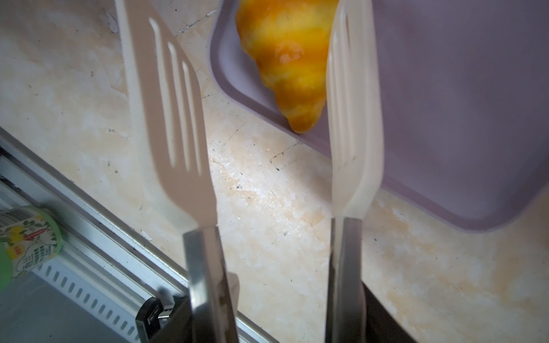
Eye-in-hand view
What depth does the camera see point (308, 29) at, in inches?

4.2

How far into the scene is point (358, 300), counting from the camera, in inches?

2.5

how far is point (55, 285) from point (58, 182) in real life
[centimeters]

12.8

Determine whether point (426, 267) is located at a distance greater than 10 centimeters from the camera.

yes

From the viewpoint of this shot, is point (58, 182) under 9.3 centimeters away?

no

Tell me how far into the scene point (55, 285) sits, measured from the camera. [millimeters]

234

